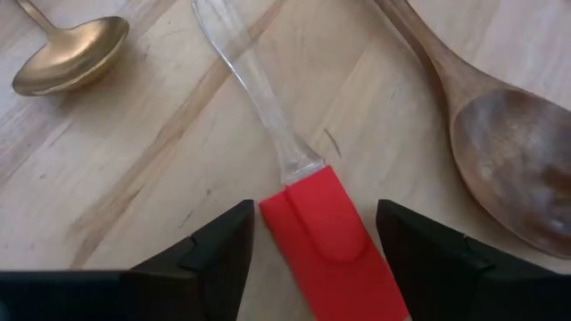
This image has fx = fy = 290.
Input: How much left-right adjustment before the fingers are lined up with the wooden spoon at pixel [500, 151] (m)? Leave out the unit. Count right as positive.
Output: +0.068
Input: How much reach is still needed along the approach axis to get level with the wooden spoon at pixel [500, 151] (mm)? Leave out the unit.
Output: 5
